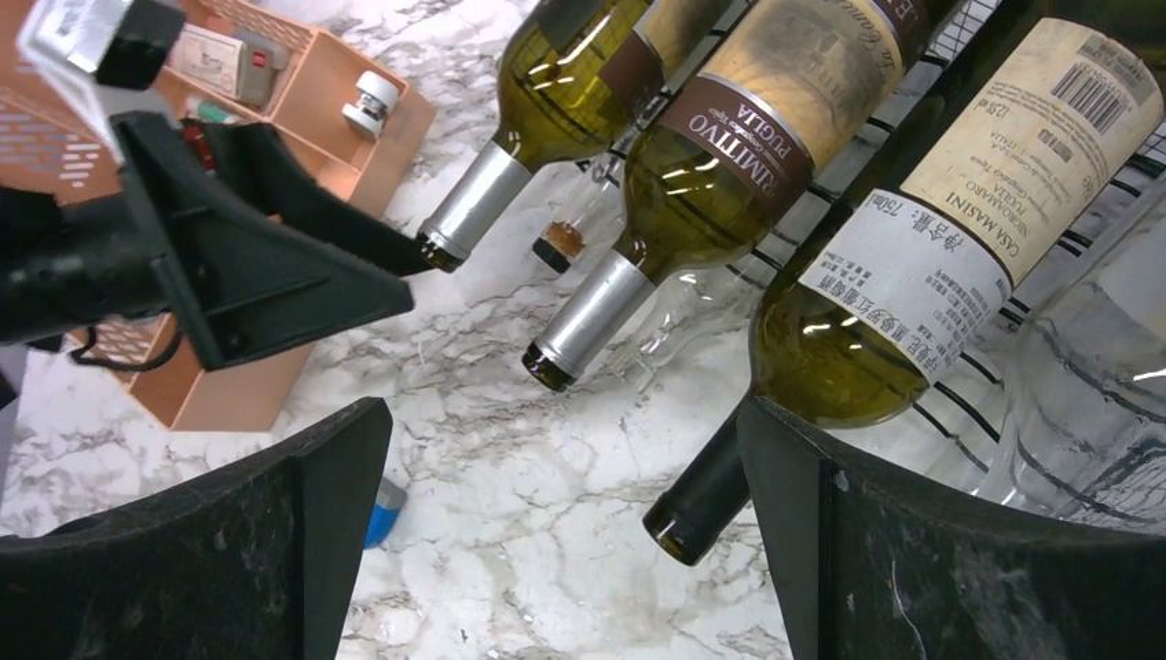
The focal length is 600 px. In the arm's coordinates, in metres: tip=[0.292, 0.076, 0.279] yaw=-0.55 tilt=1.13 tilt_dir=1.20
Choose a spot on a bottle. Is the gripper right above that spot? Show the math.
Bottle: pixel (585, 69)
Spot straight below the gripper: (721, 444)
Error right in the image ≈ -0.029 m
Error up in the image ≈ 0.169 m
Image right, in the arm's axes = (cos(yaw), sin(yaw)) = (cos(-0.55), sin(-0.55)) = (0.853, -0.523)
Image up, in the arm's axes = (-sin(yaw), cos(yaw)) = (0.523, 0.853)
Move = error right × image right + error up × image up = -0.029 × (0.853, -0.523) + 0.169 × (0.523, 0.853) = (0.064, 0.159) m
Target = tip + move = (0.292, 0.076) + (0.064, 0.159) = (0.356, 0.235) m
Distance to move = √(0.064² + 0.159²) = 0.171 m
Lined up (within 0.02 m)? 0.171 ≥ 0.02, so no
